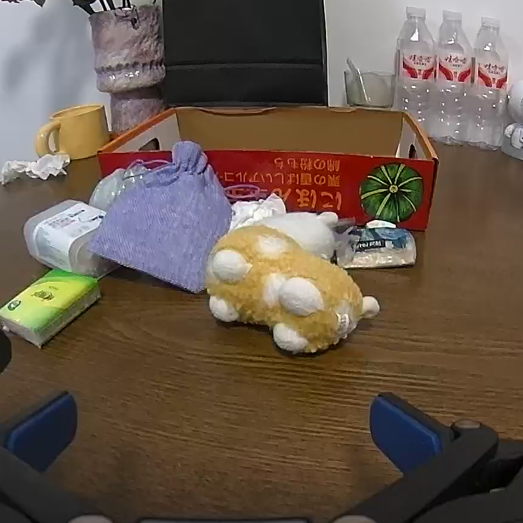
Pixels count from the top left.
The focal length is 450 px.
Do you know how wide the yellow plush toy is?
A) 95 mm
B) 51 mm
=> B
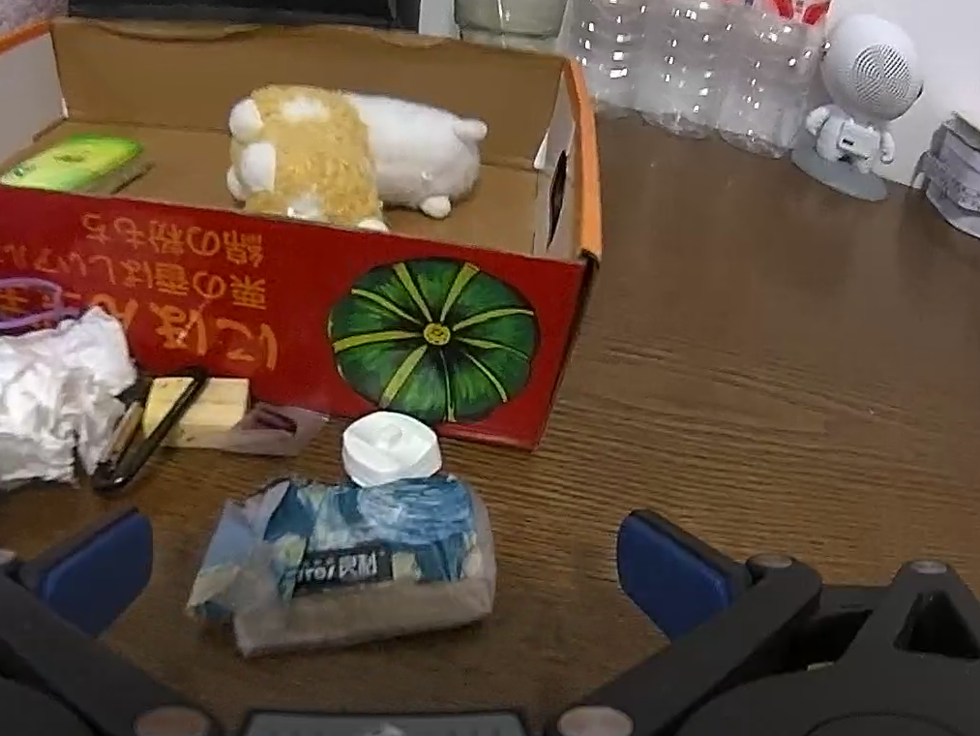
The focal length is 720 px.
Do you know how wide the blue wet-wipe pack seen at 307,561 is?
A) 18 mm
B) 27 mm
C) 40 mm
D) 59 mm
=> C
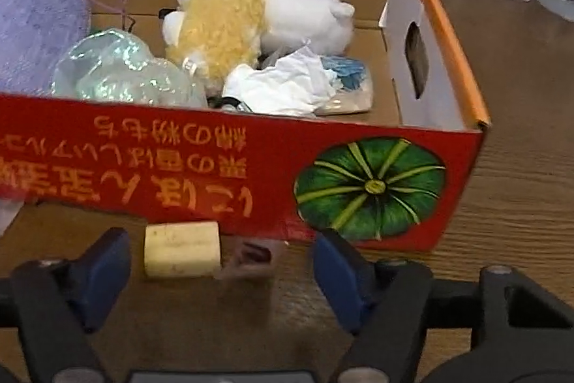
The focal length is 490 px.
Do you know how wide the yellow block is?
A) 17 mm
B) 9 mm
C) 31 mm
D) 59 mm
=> C
